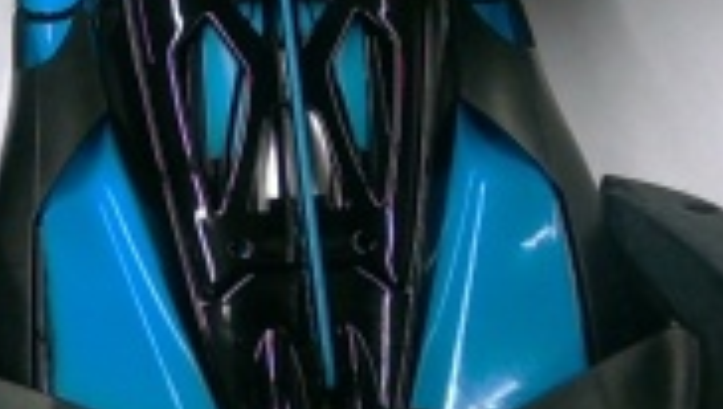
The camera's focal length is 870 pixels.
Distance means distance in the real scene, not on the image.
Between the spot at 605,244 and the spot at 208,343, the distance is 0.040 metres.
The z-distance from the camera to the spot at 605,244 is 0.088 metres.
The image puts the spot at 407,93 at a depth of 0.082 metres.
Measured point to point, the spot at 407,93 and the spot at 77,268 are 0.034 metres apart.
